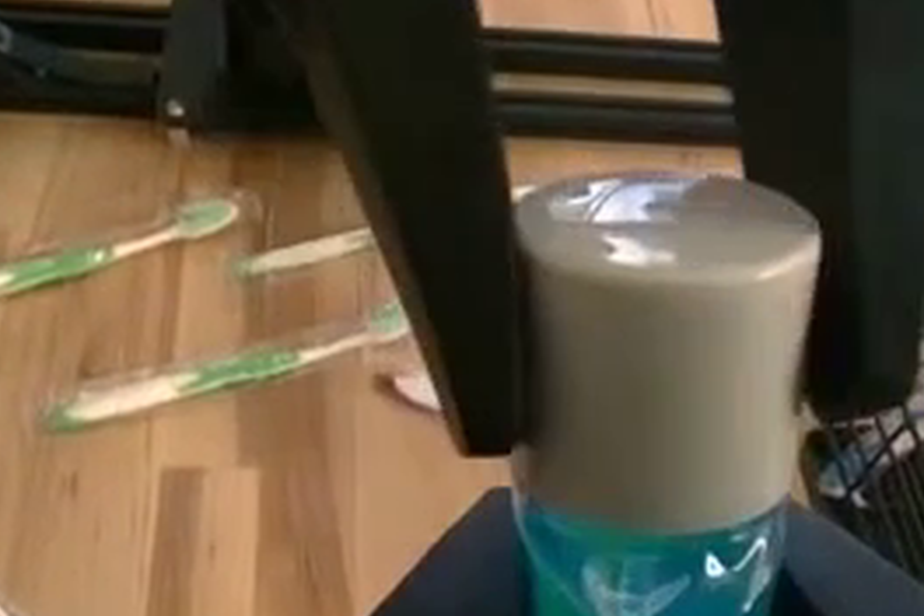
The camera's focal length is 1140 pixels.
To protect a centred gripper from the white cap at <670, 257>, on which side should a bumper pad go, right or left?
Right
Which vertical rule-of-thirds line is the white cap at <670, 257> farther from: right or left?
Left
